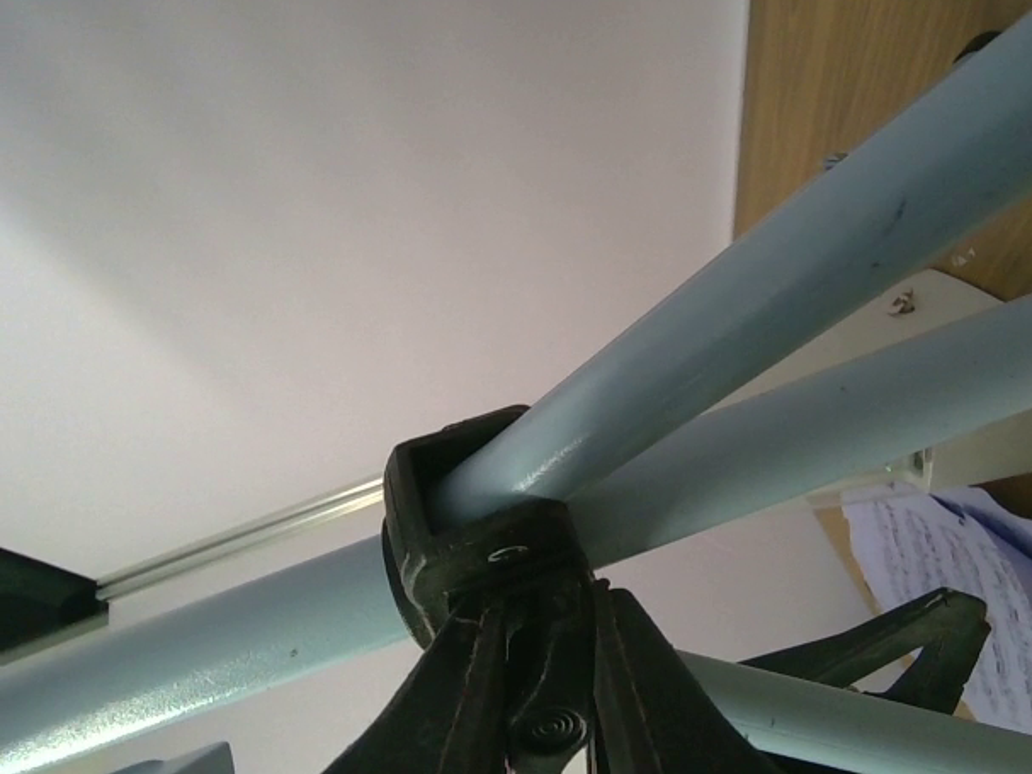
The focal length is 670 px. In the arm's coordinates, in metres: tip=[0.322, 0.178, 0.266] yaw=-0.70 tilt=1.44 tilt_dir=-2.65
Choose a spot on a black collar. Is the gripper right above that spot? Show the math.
Black collar: at (485, 540)
Going straight down, the gripper lands: right of the image
Gap right in the image: about -0.017 m
Gap up in the image: about 0.008 m
Image right, in the arm's axes = (cos(yaw), sin(yaw)) = (cos(-0.70), sin(-0.70)) = (0.765, -0.644)
Image up, in the arm's axes = (-sin(yaw), cos(yaw)) = (0.644, 0.765)
Move = gap right * image right + gap up * image up = -0.017 * (0.765, -0.644) + 0.008 * (0.644, 0.765) = (-0.008, 0.017) m
Goal = tip + move = (0.322, 0.178) + (-0.008, 0.017) = (0.314, 0.195) m
Distance to move = sqrt((-0.008)^2 + 0.017^2) = 0.019 m
Lined up (within 0.02 m)? 0.019 < 0.02, so yes
